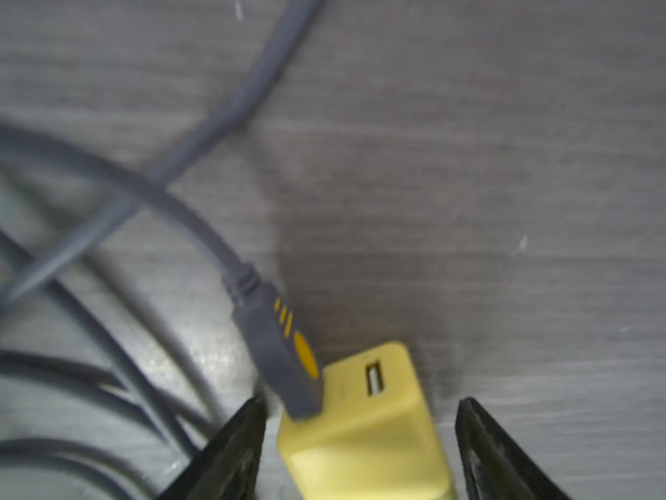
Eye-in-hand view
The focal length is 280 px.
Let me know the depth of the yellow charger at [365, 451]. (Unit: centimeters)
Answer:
8 centimetres from the camera.
